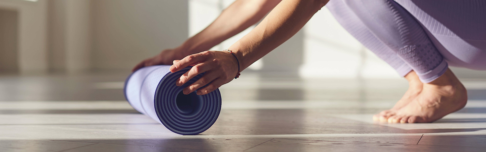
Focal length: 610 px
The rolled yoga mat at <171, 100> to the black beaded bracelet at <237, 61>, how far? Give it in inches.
6.2 in
